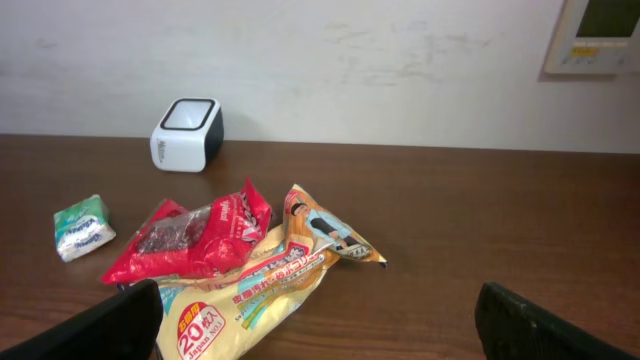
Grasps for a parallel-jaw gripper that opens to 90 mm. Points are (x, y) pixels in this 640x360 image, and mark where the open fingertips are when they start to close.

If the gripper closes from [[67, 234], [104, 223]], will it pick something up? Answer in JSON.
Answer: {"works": false, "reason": "too_narrow"}

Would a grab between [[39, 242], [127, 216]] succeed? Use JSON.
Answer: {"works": true}

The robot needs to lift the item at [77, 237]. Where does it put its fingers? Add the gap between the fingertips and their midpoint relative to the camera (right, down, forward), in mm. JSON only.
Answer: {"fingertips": [[49, 245], [122, 222]], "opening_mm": 73, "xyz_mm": [-268, 64, 375]}

